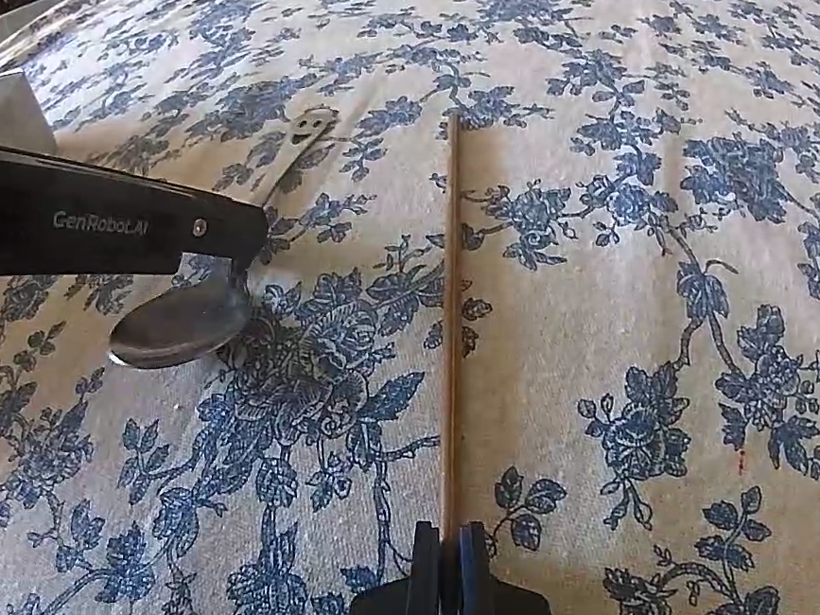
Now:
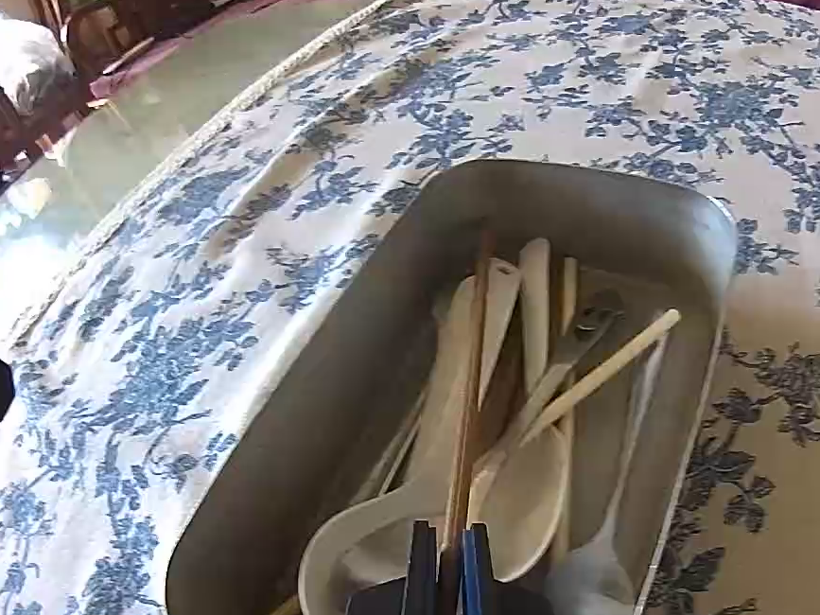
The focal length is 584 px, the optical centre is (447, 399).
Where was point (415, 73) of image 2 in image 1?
[50, 43]
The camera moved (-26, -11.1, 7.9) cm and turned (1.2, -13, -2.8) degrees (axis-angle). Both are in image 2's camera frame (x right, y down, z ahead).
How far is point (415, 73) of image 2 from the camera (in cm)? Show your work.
Match in image 1: (50, 43)
Lens distortion: too large to triangulate
Estimated depth ≈ 41.7 cm
